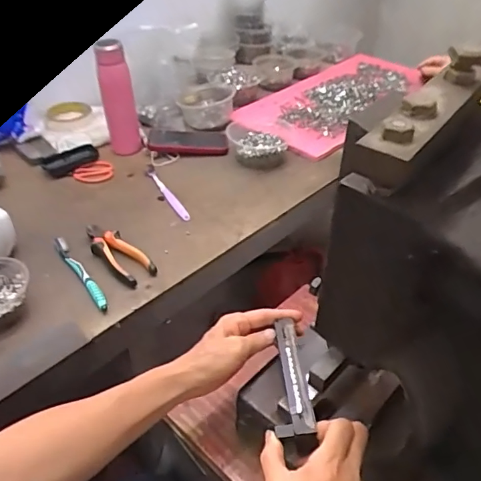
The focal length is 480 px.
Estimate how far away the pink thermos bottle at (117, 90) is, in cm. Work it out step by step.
Edges: (106, 38), (128, 155)
Actual size across the line of sight ~ 24.1 cm
Size in pixels = sqrt((128 - 106)**2 + (155 - 38)**2) = 119 px
Distance from the camera = focal length * actual size / size in pixels = 480 * 24.1 / 119 = 97.2 cm
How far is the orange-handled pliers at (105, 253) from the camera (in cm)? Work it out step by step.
Edges: (86, 231), (137, 282)
Actual size across the line of sight ~ 11.3 cm
Size in pixels = sqrt((137 - 86)**2 + (282 - 231)**2) = 72 px
Distance from the camera = focal length * actual size / size in pixels = 480 * 11.3 / 72 = 75.3 cm
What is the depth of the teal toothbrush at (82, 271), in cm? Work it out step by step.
Edges: (55, 238), (107, 309)
Actual size across the line of sight ~ 13.3 cm
Size in pixels = sqrt((107 - 55)**2 + (309 - 238)**2) = 88 px
Distance from the camera = focal length * actual size / size in pixels = 480 * 13.3 / 88 = 72.5 cm
